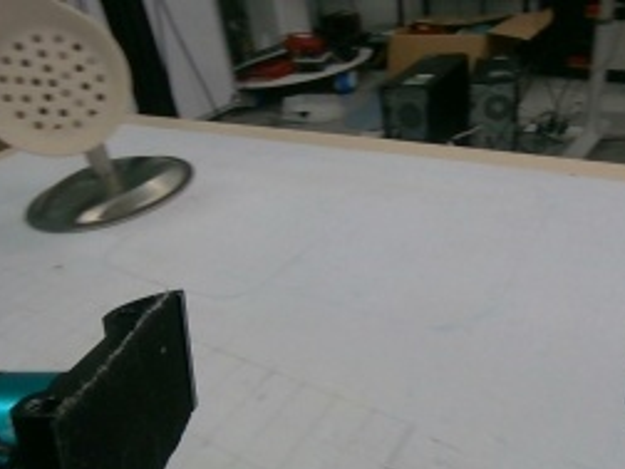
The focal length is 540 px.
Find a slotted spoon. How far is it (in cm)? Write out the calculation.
Location: (45, 80)
Endpoints: (3, 139), (128, 74)
Size in pixels = sqrt((128 - 3)^2 + (139 - 74)^2) = 141 px
True size: about 9.9 cm
Distance from the camera = focal length * true size / size in pixels = 540 * 9.9 / 141 = 37.9 cm
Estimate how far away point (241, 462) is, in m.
0.23
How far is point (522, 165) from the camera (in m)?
0.42
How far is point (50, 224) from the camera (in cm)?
43.7
